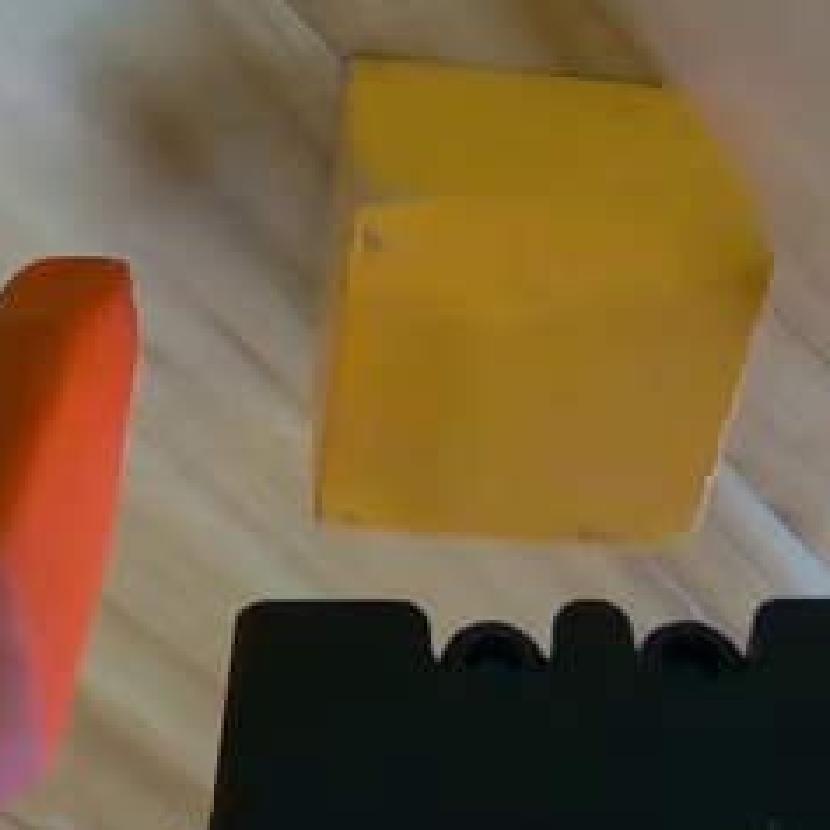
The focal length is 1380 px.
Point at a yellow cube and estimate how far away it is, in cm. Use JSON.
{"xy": [523, 302], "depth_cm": 12.8}
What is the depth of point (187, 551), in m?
0.189
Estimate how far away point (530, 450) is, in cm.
13.6
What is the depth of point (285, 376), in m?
0.177
